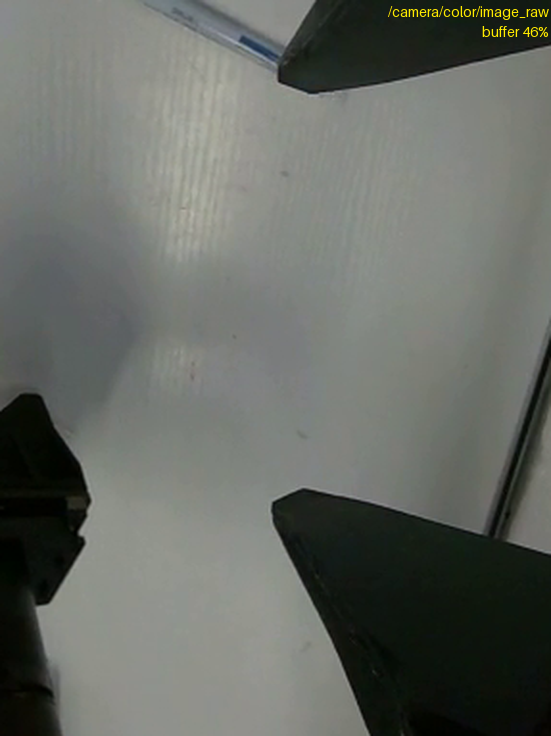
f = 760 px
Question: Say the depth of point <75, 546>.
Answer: Roughly 0.330 meters

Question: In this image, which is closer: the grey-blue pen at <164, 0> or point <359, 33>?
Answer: Point <359, 33>

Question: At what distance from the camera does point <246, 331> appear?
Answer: Roughly 0.381 meters

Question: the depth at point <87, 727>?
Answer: Roughly 0.554 meters

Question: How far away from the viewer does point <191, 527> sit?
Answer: Roughly 0.451 meters

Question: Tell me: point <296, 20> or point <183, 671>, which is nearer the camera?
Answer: Point <296, 20>

